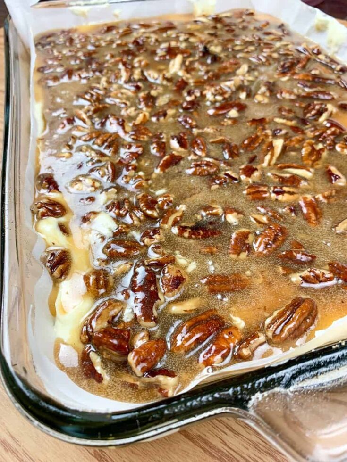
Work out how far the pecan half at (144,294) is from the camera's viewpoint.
Around 9.7 in

